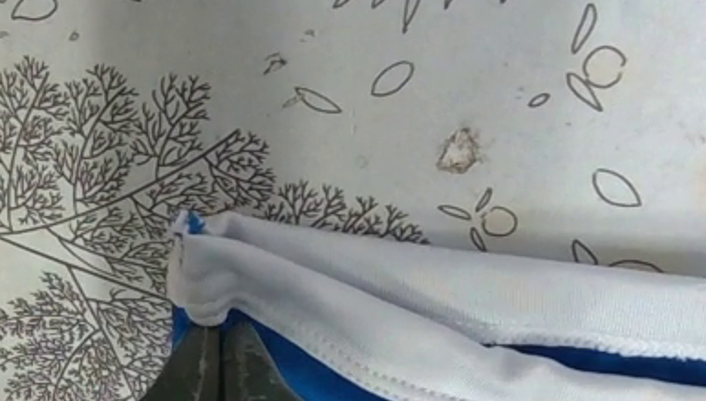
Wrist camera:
What is the distance between the camera and point (6, 396) in centimetres? No need to be exact. 16
Can you tell how far point (694, 293) is from the camera in centimetres? No need to be exact. 13
How far away does point (322, 86) sit from the point where this was shot in centimetres? No need to be exact. 13
From the camera, how far is point (432, 61) in centimetres? No need to be exact. 12
dist point (322, 86) to point (694, 293) in centimetres? No need to be exact. 7
How much distance separates the camera from point (348, 226) in centimetres? No need to be exact. 14
Tell me how far into the scene point (147, 134) sits, measured from the camera. [centimetres] No need to be exact. 13
